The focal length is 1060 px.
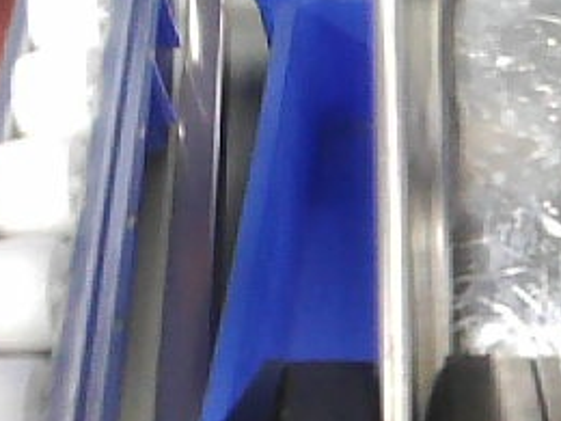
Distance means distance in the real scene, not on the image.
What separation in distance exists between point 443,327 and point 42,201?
0.591 ft

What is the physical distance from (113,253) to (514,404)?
20.8 cm

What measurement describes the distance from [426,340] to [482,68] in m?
0.059

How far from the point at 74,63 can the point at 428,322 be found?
0.758ft

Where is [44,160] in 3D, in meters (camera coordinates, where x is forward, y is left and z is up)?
(0.336, 0.072, 0.016)

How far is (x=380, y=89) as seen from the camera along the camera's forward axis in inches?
6.05

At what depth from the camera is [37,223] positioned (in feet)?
1.038

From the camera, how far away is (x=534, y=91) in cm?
19.1

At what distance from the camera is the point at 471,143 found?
18.9cm

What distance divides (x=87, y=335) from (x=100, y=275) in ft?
0.061

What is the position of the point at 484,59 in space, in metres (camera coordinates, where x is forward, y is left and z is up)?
(0.194, -0.038, 0.028)

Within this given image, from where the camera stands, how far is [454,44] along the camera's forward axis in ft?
0.643

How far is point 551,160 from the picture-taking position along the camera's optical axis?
18.7 cm

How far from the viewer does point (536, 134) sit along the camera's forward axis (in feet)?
0.618

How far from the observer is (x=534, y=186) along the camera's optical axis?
0.607 feet

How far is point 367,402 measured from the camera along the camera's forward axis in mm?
110

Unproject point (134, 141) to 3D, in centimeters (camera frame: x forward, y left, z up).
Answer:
(34.4, 4.6, 2.2)
